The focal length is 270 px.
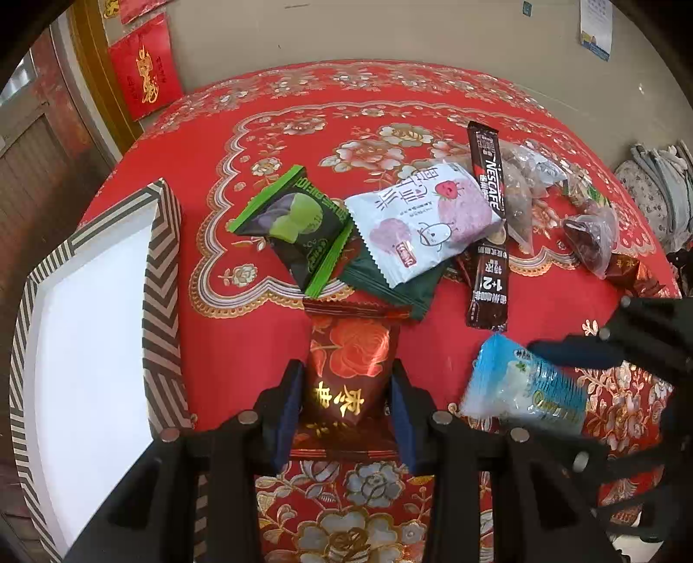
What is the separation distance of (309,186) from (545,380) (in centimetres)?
16.2

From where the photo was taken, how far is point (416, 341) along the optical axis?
13.5cm

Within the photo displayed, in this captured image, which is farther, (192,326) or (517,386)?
(192,326)

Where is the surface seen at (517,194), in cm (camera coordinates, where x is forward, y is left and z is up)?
(14.8, -12.4, 7.3)

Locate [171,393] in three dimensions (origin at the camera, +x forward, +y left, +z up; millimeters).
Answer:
(105, 83, -47)

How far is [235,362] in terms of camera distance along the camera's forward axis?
0.429ft

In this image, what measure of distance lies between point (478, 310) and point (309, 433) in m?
0.108

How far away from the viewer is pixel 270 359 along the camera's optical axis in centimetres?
13.2

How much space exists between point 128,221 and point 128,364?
0.122 m

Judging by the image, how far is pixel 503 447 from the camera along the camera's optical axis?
0.207 feet

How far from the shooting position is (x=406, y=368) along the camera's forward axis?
0.128 m

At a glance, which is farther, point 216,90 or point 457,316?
point 216,90

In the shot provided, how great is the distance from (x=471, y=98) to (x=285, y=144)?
1.089 ft

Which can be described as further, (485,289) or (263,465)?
(485,289)

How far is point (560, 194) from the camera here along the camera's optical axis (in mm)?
195

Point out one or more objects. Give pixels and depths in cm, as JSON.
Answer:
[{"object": "dark red rose-print snack packet", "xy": [346, 367], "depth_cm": 10.1}, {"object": "Nescafe stick", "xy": [491, 270], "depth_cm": 13.5}, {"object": "dark green packet", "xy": [411, 293], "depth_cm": 13.6}, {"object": "striped box", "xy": [164, 277], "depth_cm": 13.2}]

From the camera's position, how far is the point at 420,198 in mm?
132

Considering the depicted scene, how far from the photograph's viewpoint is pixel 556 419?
0.291ft
